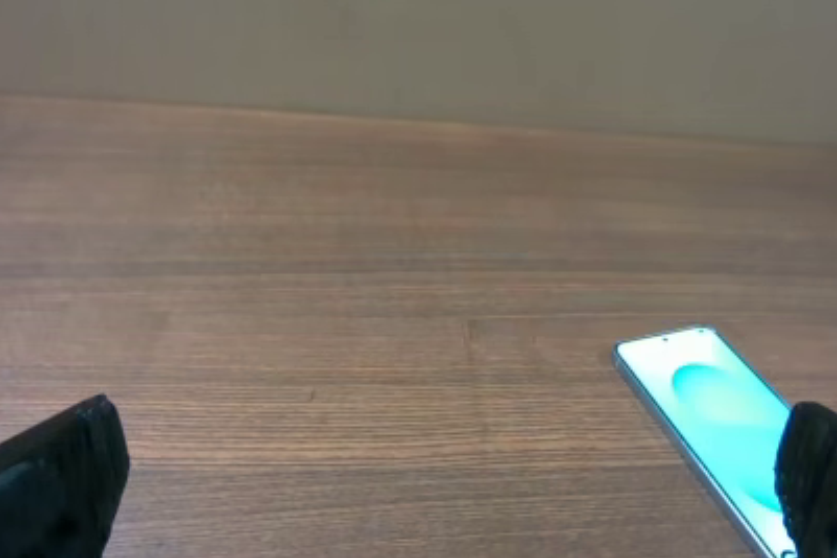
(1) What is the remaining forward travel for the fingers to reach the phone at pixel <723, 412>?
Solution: 187 millimeters
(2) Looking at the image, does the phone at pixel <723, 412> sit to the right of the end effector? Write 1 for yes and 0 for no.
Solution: 1
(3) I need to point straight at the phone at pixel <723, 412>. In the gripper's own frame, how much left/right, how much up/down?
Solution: right 132 millimeters, down 175 millimeters
